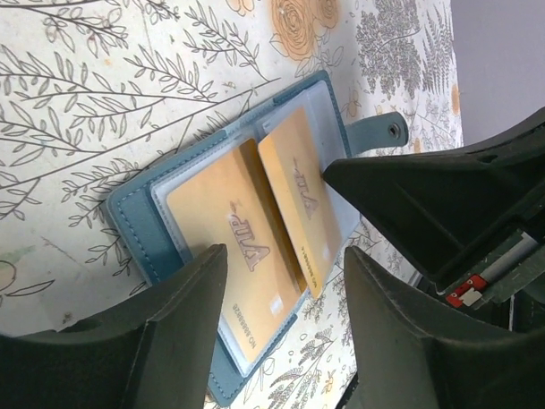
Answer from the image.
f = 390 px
**Question:** I need to know which of the point at column 96, row 285 and the point at column 323, row 116 is farther from the camera.
**Answer:** The point at column 323, row 116.

**Question:** the point at column 388, row 121 vs the holder at column 135, row 209, which is further away
**Answer:** The point at column 388, row 121.

**Question:** How far is the holder at column 135, row 209 away from the point at column 388, row 121? Measure in m.
**Answer:** 0.161 m.

**Question:** From where this photo was taken, how far away is the point at column 124, row 48? Measure in m.
**Answer:** 0.133 m.

**Question:** Please determine how far apart the point at column 350, row 347 and the point at column 323, row 116 are. Measure in m.
**Answer:** 0.158 m.

**Question:** Estimate how far from the lens the point at column 124, row 38 is. Measure in m.
**Answer:** 0.133 m.

**Question:** What's the camera depth reading for the point at column 437, row 119? Measure in m.
**Answer:** 0.428 m.

**Question:** From where this photo was taken, how far away is the point at column 350, row 347? Measure in m.
**Answer:** 0.264 m.

